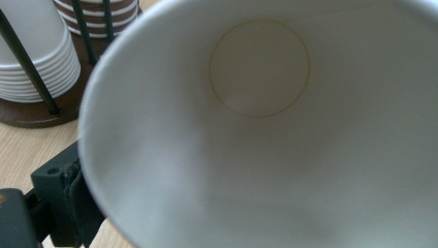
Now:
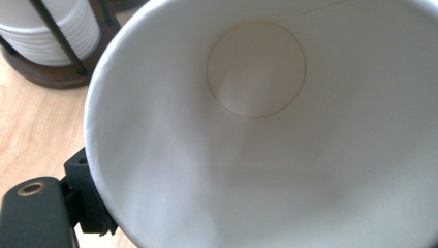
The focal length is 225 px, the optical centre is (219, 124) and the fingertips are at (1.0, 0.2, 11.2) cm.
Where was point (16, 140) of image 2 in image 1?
out of view
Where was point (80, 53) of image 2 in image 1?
[55, 92]
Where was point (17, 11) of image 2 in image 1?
out of view
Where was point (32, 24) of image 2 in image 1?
[4, 60]
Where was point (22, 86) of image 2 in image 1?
out of view
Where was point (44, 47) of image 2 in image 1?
[15, 83]
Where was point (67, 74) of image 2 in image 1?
[37, 113]
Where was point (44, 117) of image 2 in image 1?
[1, 159]
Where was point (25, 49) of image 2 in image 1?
out of view
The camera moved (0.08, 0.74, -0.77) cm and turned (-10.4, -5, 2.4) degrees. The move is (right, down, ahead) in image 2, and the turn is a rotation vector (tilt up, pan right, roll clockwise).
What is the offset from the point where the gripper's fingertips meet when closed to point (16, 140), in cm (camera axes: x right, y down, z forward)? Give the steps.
Match in image 1: out of view, so can't triangulate
Estimated depth ≈ 19.3 cm
Right of the camera ≈ -17.6 cm
Down from the camera ≈ 1.4 cm
From the fingertips = (right, down, depth) − fingertips = (-17.6, 1.4, 19.3) − (1.0, 0.2, 11.2) = (-18.6, 1.2, 8.1) cm
Between the fingers? no
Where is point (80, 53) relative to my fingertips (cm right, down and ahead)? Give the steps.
Match in image 1: (55, 92)
Lens distortion: small
Corrected for the turn = (55, 92) rotated by (10.4, 5, -2.4) degrees = (76, 58)
Shift in y = 58 − 53 = 5 px, too small to triangulate
Estimated depth ≈ 20.8 cm
Right of the camera ≈ -13.0 cm
Down from the camera ≈ -6.6 cm
From the fingertips = (right, down, depth) − fingertips = (-13.0, -6.6, 20.8) − (1.0, 0.2, 11.2) = (-14.0, -6.8, 9.6) cm
Between the fingers? no
